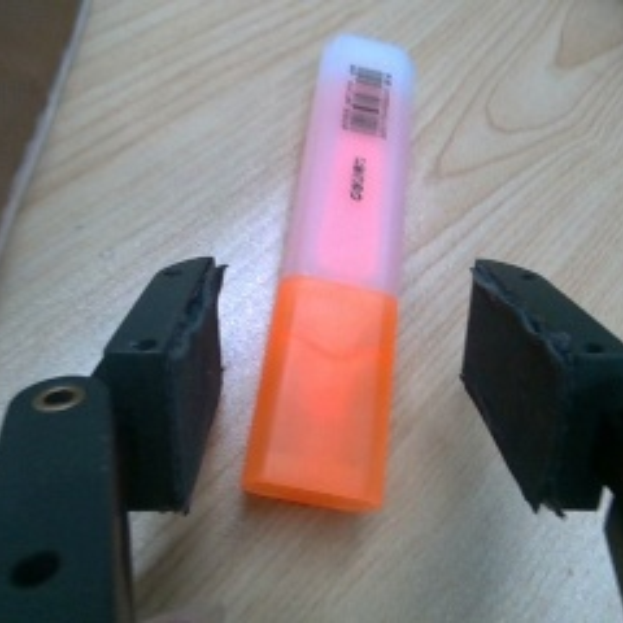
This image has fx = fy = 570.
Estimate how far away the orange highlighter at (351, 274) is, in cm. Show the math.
True size ≈ 2.4 cm
Opposite edges: (282, 262), (397, 282)
Size in the image = sqrt((397 - 282)^2 + (282 - 262)^2) = 117 px
Depth = focal length * true size / size in the image = 570 * 2.4 / 117 = 11.7 cm
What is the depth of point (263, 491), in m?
0.10
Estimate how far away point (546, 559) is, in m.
0.11
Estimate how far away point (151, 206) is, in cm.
13.2
